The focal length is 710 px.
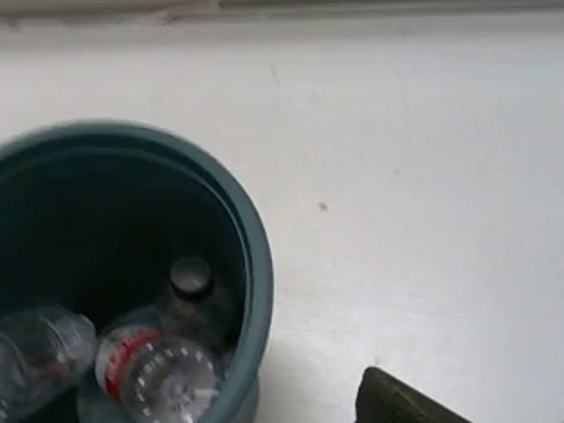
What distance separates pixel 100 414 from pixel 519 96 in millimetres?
477

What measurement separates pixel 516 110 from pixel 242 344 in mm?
430

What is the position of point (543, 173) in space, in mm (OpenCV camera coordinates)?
(224, -30, 664)

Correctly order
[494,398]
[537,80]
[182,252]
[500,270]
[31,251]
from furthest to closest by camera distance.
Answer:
[537,80], [500,270], [494,398], [182,252], [31,251]

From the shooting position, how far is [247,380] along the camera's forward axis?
0.358m

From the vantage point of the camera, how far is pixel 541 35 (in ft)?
2.392

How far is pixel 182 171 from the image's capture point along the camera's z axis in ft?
1.387

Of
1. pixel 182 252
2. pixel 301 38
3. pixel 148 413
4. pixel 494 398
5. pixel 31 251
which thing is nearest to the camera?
pixel 148 413

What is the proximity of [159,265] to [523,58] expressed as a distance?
0.399 metres

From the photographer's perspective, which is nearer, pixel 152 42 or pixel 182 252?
pixel 182 252

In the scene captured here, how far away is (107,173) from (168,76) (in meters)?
0.319

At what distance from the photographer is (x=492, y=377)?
585 millimetres

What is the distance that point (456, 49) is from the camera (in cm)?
73.1

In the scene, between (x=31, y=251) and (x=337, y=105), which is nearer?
(x=31, y=251)

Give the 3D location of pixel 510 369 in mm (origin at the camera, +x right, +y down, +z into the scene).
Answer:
(182, 129, 587)

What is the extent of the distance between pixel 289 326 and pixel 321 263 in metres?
0.065

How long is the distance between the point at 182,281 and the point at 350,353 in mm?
194

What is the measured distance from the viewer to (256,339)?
36.4 centimetres

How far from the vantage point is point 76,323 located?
473mm

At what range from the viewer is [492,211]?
0.651 m

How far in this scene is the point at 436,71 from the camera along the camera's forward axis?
72.1 cm

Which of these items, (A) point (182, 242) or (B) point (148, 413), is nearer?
(B) point (148, 413)

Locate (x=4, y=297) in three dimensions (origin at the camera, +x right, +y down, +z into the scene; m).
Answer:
(-0.196, 0.060, 0.476)
